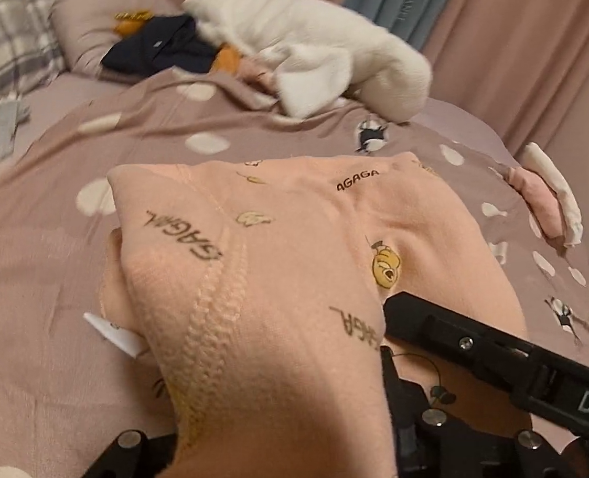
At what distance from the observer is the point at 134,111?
0.389m

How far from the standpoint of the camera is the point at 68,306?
184 millimetres

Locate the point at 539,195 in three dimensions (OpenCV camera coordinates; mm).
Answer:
(579, -123, 605)

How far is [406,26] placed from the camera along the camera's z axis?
3.392 ft

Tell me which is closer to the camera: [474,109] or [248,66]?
[248,66]

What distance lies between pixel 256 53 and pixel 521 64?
4.217 ft

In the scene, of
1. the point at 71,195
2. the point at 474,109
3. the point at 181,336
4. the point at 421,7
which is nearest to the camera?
the point at 181,336

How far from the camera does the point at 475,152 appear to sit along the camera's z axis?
0.703 metres

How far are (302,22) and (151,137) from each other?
361 millimetres

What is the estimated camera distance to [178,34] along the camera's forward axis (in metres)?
0.528

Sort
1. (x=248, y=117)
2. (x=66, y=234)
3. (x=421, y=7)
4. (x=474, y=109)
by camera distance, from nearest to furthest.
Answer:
(x=66, y=234) < (x=248, y=117) < (x=421, y=7) < (x=474, y=109)

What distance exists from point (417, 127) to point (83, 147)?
65.0cm

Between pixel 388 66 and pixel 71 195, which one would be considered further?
pixel 388 66

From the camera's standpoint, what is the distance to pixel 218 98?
0.491 meters

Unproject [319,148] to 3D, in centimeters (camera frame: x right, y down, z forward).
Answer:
(4.0, -15.4, 53.2)

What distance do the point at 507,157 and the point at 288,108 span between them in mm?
926

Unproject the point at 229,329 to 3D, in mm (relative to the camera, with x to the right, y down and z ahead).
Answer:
(-14, 19, 67)

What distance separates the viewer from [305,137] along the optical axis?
1.797ft

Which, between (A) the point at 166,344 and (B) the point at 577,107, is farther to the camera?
(B) the point at 577,107

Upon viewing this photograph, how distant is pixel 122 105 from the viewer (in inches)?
15.91

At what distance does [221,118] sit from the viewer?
46.5cm

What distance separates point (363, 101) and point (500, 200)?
37.3 cm

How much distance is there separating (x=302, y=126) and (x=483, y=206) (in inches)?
15.76
